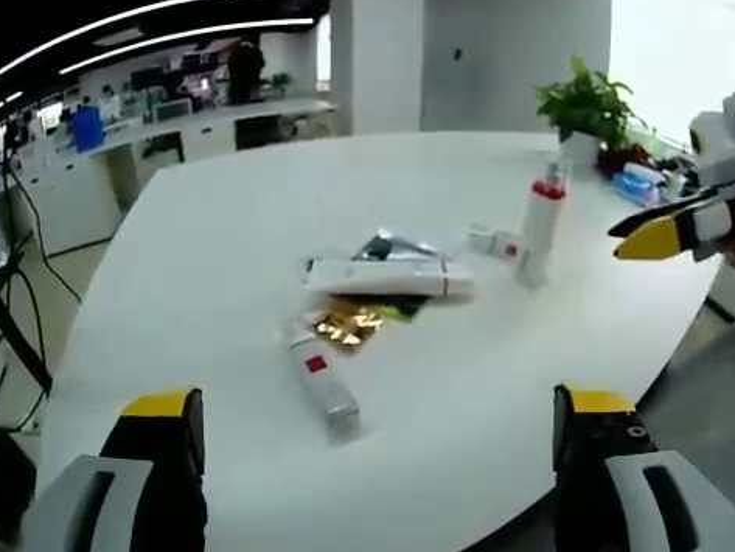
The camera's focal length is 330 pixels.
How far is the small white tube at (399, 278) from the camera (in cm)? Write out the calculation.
Actual size ≈ 19.1 cm
Endpoints: (306, 278), (471, 278)
Apparent size = 471 - 306 = 165 px
Depth = focal length * actual size / apparent size = 330 * 19.1 / 165 = 38.2 cm
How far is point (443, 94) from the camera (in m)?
3.19
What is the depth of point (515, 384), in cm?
26.1
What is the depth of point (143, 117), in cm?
377.6
